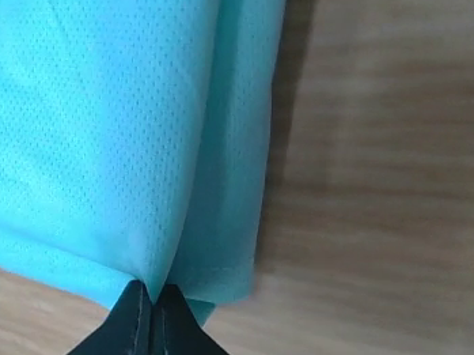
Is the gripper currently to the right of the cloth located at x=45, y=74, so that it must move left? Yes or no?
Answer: yes
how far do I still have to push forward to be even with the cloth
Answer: Around 0.051 meters forward.
